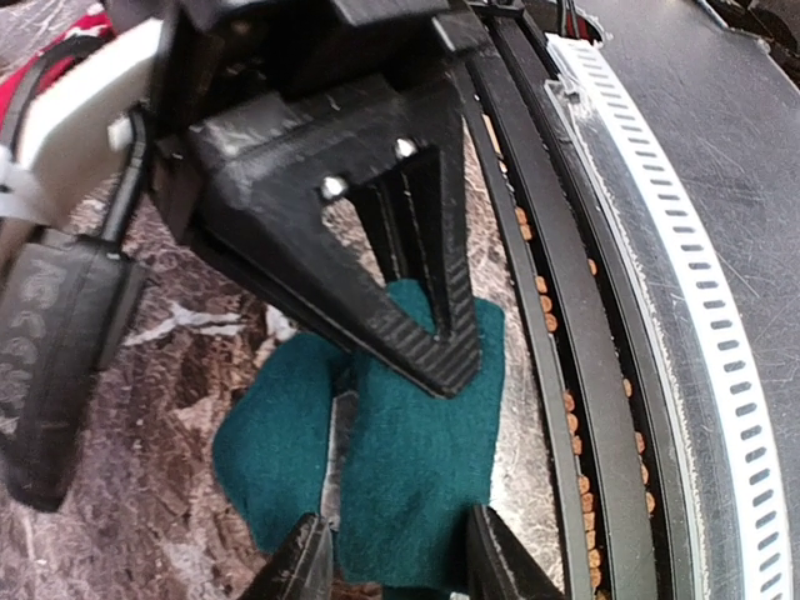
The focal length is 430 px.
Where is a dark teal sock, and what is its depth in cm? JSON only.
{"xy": [420, 459], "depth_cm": 9.9}
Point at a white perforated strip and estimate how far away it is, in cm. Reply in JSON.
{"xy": [740, 400], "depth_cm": 15.0}
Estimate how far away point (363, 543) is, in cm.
9.5
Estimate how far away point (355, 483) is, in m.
0.101
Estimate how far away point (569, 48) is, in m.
0.260
